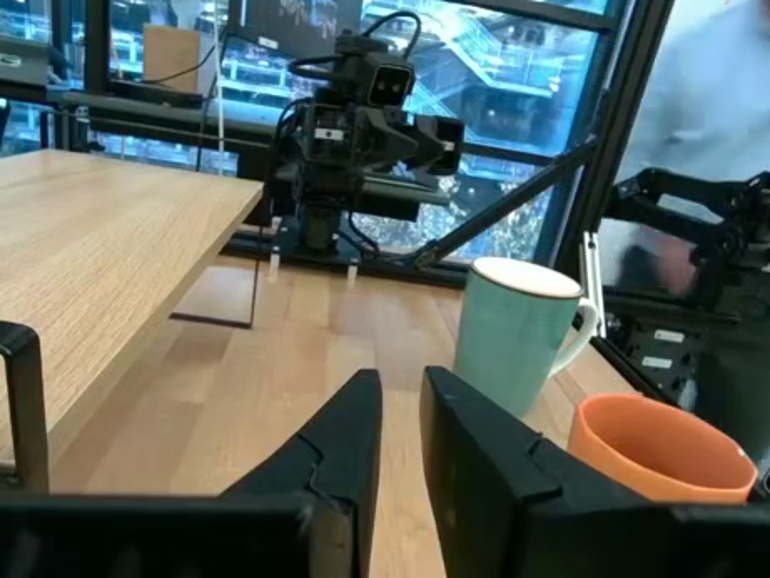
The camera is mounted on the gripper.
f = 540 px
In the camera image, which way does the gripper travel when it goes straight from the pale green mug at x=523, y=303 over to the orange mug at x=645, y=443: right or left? right
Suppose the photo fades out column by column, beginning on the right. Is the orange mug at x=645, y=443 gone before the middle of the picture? yes
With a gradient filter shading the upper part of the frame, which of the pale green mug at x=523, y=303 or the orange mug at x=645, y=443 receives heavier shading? the pale green mug
